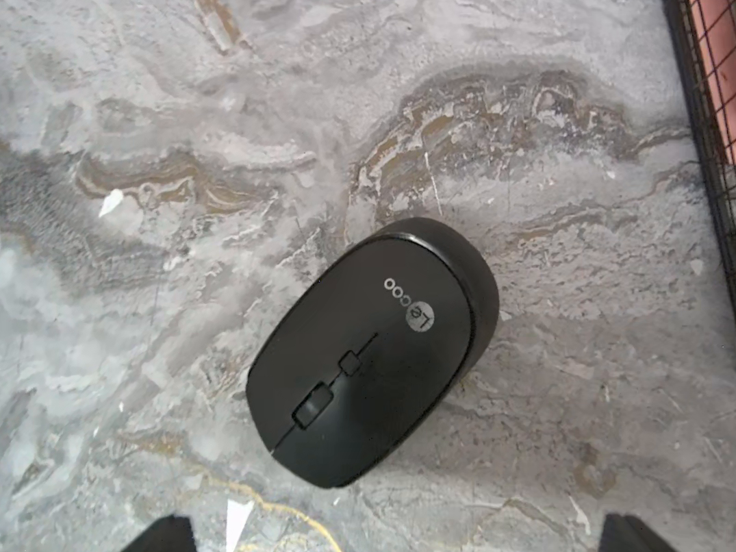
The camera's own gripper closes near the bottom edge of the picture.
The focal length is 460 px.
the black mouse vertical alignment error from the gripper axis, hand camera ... 0.8 centimeters up.
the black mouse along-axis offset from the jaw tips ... 6.4 centimeters.
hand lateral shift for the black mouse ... 0.5 centimeters to the left.
